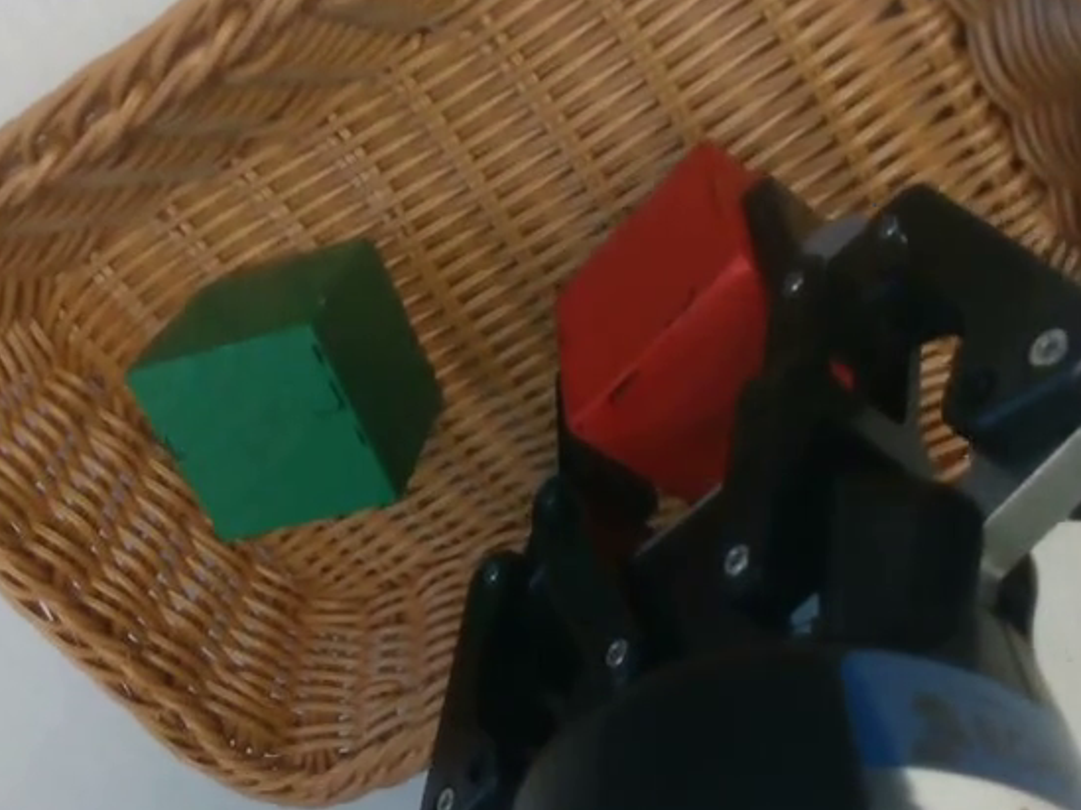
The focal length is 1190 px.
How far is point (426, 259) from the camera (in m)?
0.304
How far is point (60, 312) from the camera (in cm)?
32.8
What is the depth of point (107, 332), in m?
0.329
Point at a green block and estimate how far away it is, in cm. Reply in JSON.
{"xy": [290, 399], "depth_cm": 26.9}
